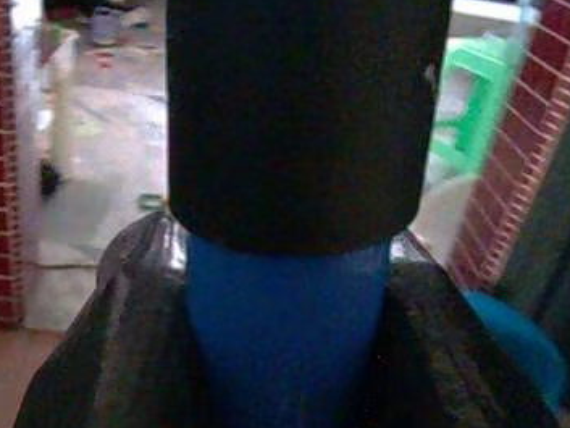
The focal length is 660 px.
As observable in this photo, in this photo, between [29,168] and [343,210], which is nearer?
[343,210]

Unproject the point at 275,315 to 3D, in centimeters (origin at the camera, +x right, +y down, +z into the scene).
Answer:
(-0.1, 1.0, 6.3)

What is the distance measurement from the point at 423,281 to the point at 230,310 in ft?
0.078

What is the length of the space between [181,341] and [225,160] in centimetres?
1.9

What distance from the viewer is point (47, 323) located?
1159 millimetres

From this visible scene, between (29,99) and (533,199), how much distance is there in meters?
0.828

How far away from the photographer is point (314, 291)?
62 millimetres

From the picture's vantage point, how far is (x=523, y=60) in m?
1.148

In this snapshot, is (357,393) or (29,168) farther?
(29,168)

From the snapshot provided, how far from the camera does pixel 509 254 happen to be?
3.784 ft

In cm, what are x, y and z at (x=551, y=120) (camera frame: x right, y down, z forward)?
(40.0, -14.3, 105.4)

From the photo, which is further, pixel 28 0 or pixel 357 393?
pixel 28 0

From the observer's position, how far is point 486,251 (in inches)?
46.55

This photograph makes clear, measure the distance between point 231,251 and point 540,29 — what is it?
1165mm

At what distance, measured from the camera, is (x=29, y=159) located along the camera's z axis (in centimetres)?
107.0

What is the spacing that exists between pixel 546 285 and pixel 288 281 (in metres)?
1.204

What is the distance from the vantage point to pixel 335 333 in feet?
0.216

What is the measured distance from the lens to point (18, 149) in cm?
98.7

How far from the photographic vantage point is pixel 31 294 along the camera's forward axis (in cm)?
117.6

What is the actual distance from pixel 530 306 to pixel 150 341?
122.4cm

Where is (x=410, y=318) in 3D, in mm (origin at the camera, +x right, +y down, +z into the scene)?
(13, 11, 71)
